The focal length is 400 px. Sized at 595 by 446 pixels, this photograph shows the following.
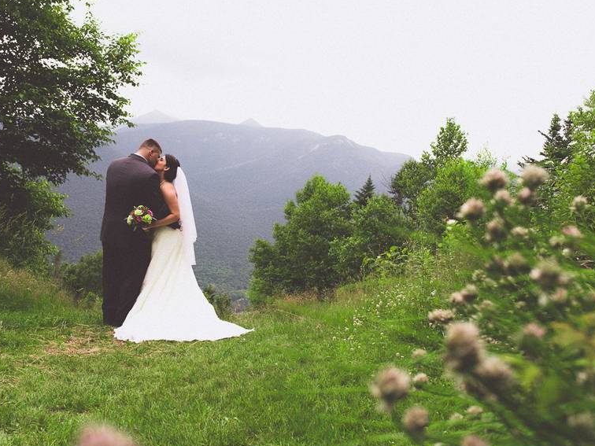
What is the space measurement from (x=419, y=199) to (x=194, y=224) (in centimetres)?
1991

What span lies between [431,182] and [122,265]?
28.6m

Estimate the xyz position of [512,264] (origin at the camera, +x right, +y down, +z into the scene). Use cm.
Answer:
(46, 9, 87)

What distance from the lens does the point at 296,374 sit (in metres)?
3.84

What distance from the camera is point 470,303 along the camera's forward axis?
1022 mm

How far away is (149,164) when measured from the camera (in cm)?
720

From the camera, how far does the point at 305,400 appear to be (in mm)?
3115

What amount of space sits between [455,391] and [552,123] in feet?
143

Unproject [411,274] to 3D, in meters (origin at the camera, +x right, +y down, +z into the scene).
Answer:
(1.37, 0.62, 4.85)

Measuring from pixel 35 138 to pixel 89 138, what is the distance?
1598mm

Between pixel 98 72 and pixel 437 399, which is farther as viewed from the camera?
pixel 98 72

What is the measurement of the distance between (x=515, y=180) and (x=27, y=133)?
1468 cm

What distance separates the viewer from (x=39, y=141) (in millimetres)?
12801

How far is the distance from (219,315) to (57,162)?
923 centimetres

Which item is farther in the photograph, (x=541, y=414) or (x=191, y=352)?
(x=191, y=352)

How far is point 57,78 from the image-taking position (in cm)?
1258

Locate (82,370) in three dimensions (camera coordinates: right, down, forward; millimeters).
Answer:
(-2263, 1556, 4021)

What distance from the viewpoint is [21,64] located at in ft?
41.4

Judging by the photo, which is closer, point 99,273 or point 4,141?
point 4,141

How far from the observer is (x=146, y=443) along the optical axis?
7.82ft

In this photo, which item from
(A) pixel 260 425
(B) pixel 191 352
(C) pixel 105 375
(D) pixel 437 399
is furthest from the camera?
(B) pixel 191 352

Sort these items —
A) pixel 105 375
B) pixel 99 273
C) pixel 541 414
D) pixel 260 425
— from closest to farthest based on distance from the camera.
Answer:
pixel 541 414 < pixel 260 425 < pixel 105 375 < pixel 99 273

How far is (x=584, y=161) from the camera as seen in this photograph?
5495mm
